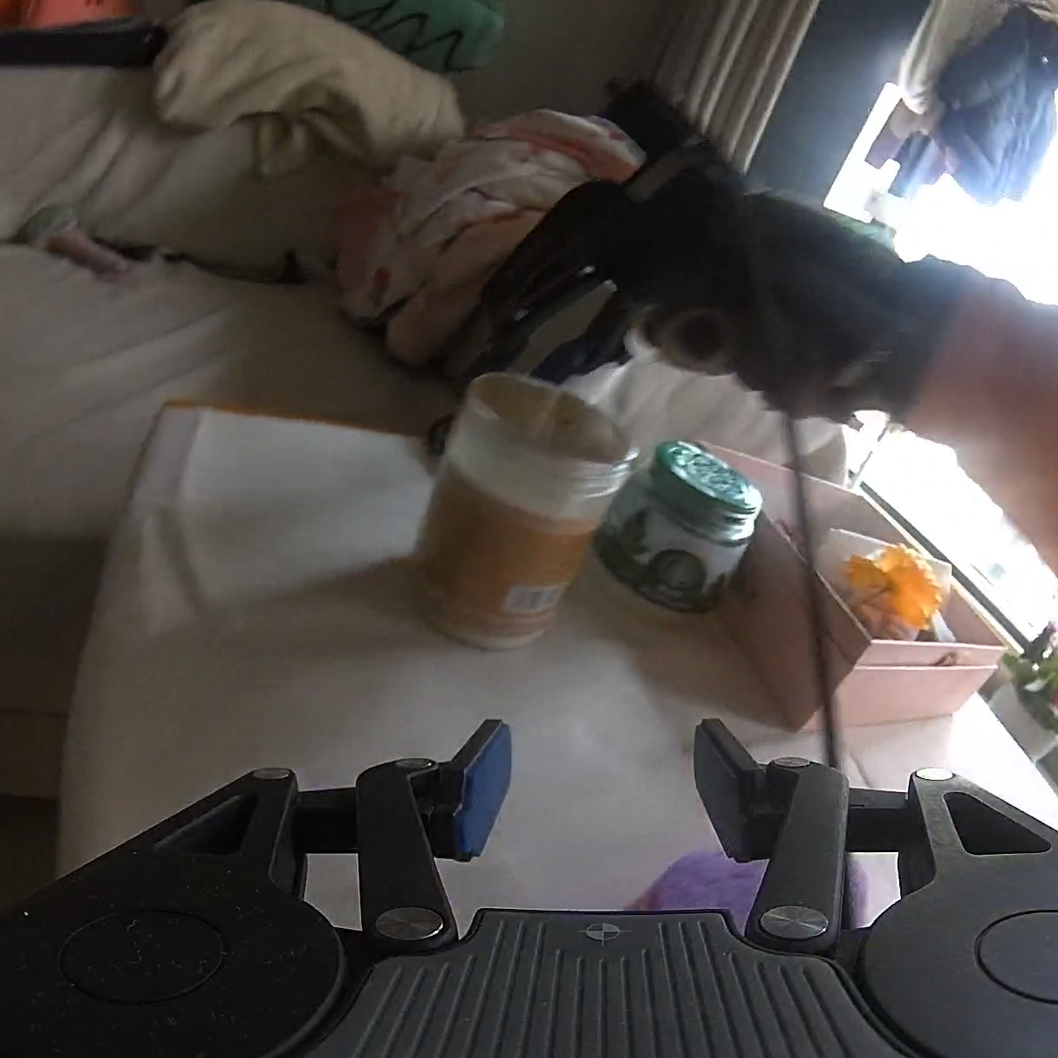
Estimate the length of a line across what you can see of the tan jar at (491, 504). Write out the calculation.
True size ~ 7.0 cm
Edges: (435, 476), (586, 552)
Size in pixels = sqrt((586 - 435)**2 + (552 - 476)**2) = 169 px
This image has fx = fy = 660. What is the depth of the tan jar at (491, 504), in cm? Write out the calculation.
Distance from the camera = focal length * true size / size in pixels = 660 * 7.0 / 169 = 27.3 cm
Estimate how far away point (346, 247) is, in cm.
75.1
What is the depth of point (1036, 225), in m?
1.87
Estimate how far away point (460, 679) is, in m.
0.26
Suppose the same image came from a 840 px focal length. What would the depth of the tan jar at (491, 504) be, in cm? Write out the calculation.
Distance from the camera = focal length * true size / size in pixels = 840 * 7.0 / 169 = 34.8 cm
